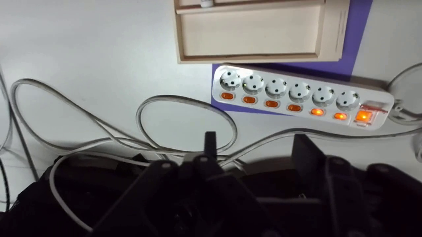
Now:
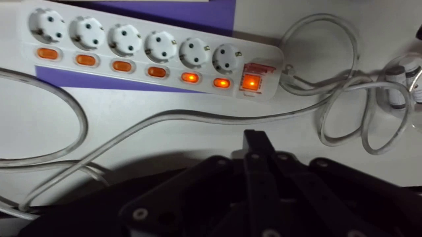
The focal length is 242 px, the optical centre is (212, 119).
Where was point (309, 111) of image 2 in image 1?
[408, 135]
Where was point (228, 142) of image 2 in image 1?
[335, 153]
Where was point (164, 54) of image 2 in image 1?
[299, 94]
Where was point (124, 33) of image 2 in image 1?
[273, 81]
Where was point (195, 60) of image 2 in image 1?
[321, 98]
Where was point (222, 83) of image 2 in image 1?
[340, 116]
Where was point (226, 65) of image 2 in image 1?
[345, 102]
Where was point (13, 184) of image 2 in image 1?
hidden
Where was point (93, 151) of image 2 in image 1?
[239, 151]
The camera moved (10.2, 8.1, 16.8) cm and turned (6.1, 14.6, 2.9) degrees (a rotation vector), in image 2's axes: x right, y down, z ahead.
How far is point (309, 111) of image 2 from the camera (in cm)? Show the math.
Match in image 1: (408, 135)
Lens distortion: small
Corrected for the turn = (408, 135) rotated by (-6.1, -14.6, -2.9) degrees = (324, 150)
Disparity in y = 150 - 111 = 39 px
Pixels from centre = 150 - 119 = 31 px
Depth = (focal length × move down - pixels from centre × move ahead) / disparity = (242 × 8.1 - 31 × 16.8) / 39 = (1960.2 - 520.8) / 39 = 1439.4 / 39 = 36.9 cm
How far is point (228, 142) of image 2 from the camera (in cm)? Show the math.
Match in image 1: (335, 153)
Lens distortion: small
Corrected for the turn = (335, 153) rotated by (-6.1, -14.6, -2.9) degrees = (268, 171)
Disparity in x = 268 - 228 = 40 px
Pixels from centre = 268 - 212 = 56 px
Depth = (focal length × move right - pixels from centre × move ahead) / disparity = (242 × 10.2 - 56 × 16.8) / 40 = (2468.4 - 940.8) / 40 = 1527.6 / 40 = 38.2 cm
